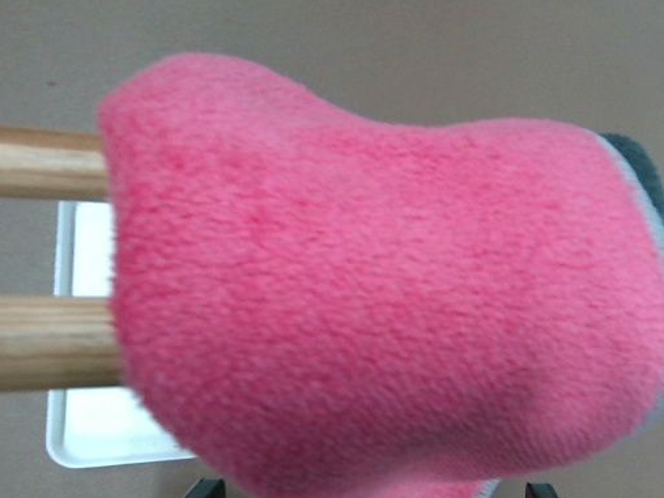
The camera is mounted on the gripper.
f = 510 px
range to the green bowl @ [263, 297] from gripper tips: not in frame
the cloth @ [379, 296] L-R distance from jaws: 0.2 inches to the right
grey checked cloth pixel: not in this picture
